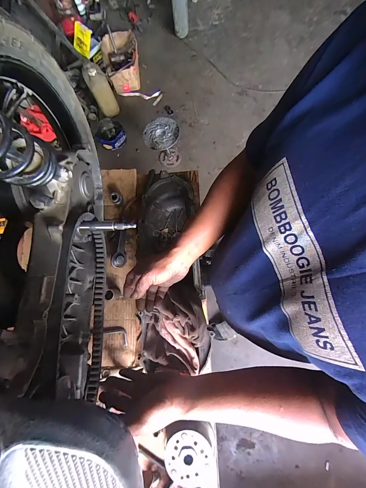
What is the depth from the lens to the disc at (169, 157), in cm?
148.6
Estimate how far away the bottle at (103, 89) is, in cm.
144.0
